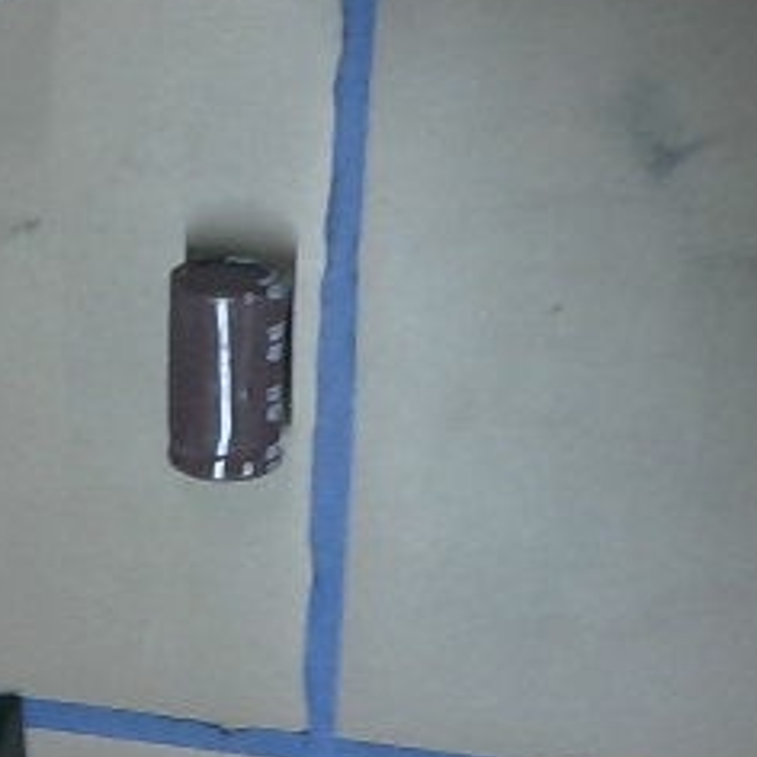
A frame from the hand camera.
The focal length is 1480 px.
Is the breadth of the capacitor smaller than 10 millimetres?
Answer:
No
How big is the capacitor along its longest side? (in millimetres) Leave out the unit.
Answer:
56
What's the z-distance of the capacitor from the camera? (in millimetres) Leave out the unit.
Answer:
366
